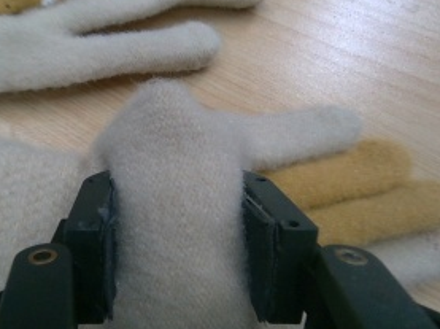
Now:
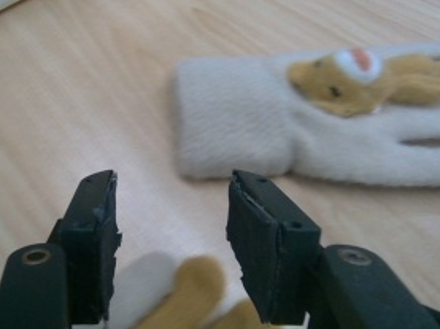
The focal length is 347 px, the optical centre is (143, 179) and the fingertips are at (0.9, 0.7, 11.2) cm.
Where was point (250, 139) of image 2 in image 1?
out of view
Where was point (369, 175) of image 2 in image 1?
[30, 78]
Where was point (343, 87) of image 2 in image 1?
out of view
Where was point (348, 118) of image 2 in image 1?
[10, 14]
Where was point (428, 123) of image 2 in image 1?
[103, 7]
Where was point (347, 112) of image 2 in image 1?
[7, 7]
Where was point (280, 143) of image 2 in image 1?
out of view
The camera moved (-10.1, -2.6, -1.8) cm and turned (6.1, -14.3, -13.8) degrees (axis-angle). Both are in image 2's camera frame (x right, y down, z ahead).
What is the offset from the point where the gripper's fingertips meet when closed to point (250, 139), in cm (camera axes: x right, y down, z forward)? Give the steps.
Same point in image 1: out of view, so can't triangulate
Depth by eye ≈ 16.1 cm
Right of the camera = (x - centre x) * depth / focal length = (250 - 143) * 16.1 / 347 = 5.0 cm
Down from the camera = (y - centre y) * depth / focal length = (139 - 179) * 16.1 / 347 = -1.9 cm
From the fingertips = (right, down, depth) - fingertips = (5.0, -1.9, 16.1) - (0.9, 0.7, 11.2) = (4.1, -2.6, 4.9) cm
Is that point where the fingertips would close? no
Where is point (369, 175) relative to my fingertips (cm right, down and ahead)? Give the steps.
Same point in image 1: (30, 78)
Lens distortion: small
Corrected for the turn = (30, 78) rotated by (-6.1, 14.3, 13.8) degrees = (142, 108)
Parallax in x = 142 - 369 = -227 px
Pixels from centre = 142 - 143 = -1 px
Depth = (focal length * move right - pixels from centre * move ahead) / parallax = (347 * (-10.1) - (-1) * (-1.8)) / (-227) = (-3504.7 - 1.8) / (-227) = -3506.5 / (-227) = 15.4 cm
Right of the camera = (x - centre x) * depth / focal length = (369 - 143) * 15.4 / 347 = 10.0 cm
Down from the camera = (y - centre y) * depth / focal length = (175 - 179) * 15.4 / 347 = -0.2 cm
From the fingertips = (right, down, depth) - fingertips = (10.0, -0.2, 15.4) - (0.9, 0.7, 11.2) = (9.1, -0.9, 4.2) cm
Is that point where the fingertips would close? no
